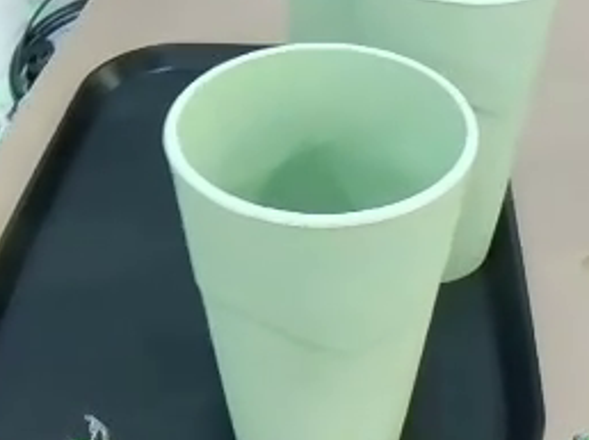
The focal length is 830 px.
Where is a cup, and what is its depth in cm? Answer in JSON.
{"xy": [318, 158], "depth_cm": 28.1}
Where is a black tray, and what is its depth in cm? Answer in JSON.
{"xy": [85, 322], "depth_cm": 37.6}
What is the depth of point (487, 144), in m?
0.340
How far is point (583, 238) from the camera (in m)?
0.430
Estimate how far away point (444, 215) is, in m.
0.216
